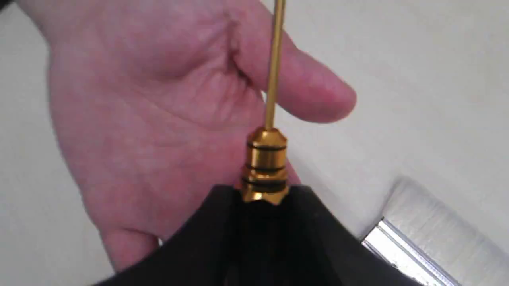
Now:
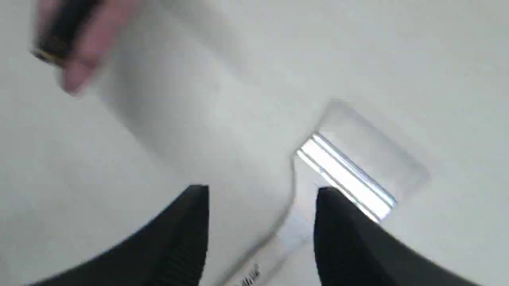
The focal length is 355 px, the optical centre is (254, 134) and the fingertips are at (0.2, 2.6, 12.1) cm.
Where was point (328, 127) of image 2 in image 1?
[397, 213]
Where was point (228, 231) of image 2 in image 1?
out of view
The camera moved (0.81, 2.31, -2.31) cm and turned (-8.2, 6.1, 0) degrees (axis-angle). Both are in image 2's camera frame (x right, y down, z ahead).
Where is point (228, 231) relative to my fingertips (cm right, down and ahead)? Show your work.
Match in image 1: out of view, so can't triangulate
Depth by eye ≈ 31.6 cm
Right of the camera = (x − centre x) × depth ÷ focal length = (228 − 254) × 31.6 ÷ 355 = -2.3 cm
Down from the camera = (y − centre y) × depth ÷ focal length = (231 − 134) × 31.6 ÷ 355 = 8.6 cm
Offset = (right, down, depth) − fingertips = (-2.3, 8.6, 31.6) − (0.2, 2.6, 12.1) = (-2.5, 6.0, 19.5) cm
Between the fingers? no
